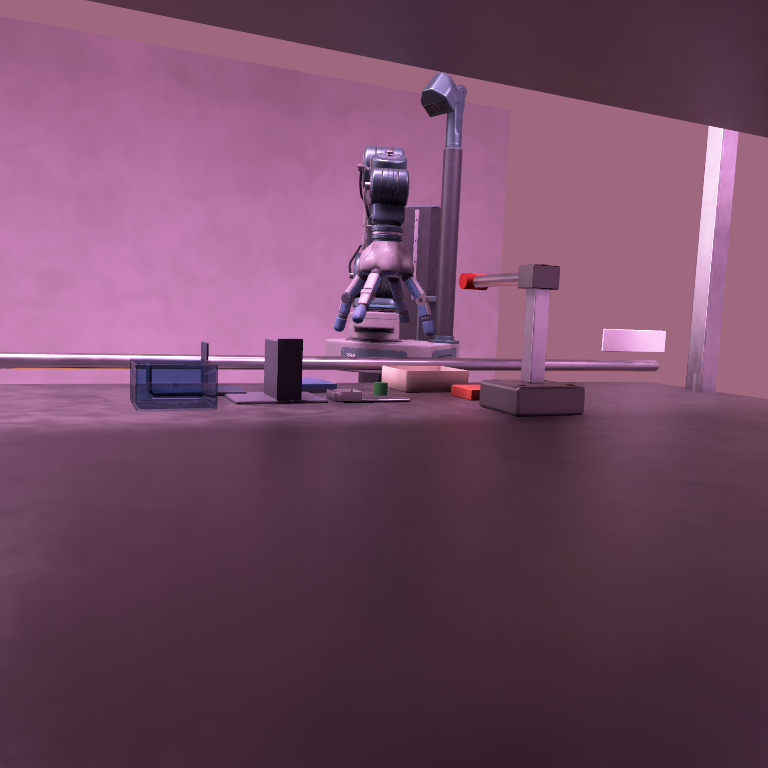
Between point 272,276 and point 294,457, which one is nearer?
point 294,457

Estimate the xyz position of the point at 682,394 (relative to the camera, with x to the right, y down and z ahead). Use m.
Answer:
(0.688, 0.024, 1.613)

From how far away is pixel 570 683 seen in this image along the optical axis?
1.028 ft

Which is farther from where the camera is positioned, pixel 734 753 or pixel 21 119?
pixel 21 119

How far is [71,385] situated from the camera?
1.306 m

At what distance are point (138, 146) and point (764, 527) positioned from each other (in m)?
6.146

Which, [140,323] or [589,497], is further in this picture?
[140,323]

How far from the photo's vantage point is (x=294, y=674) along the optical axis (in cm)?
31.1

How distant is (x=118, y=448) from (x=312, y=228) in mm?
5964

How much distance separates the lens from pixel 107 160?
226.77 inches

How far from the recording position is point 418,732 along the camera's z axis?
0.893 feet

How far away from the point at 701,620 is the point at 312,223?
6.400m

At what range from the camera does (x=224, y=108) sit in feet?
19.971

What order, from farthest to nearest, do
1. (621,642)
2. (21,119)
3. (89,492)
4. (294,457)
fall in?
(21,119) > (294,457) > (89,492) > (621,642)

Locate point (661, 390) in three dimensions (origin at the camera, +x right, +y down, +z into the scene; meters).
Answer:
(0.669, 0.016, 1.687)

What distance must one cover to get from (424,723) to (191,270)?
243.86 inches

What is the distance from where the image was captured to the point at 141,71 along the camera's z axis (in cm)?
578.9

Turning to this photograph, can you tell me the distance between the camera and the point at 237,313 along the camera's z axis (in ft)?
20.769

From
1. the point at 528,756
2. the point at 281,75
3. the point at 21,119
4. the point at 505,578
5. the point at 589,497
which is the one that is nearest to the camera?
the point at 528,756

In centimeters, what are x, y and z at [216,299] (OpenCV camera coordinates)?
(-149.3, -75.3, 624.1)

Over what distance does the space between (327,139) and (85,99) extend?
2063 mm

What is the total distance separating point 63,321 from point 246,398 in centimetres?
520.1

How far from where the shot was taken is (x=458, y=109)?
1.885 m
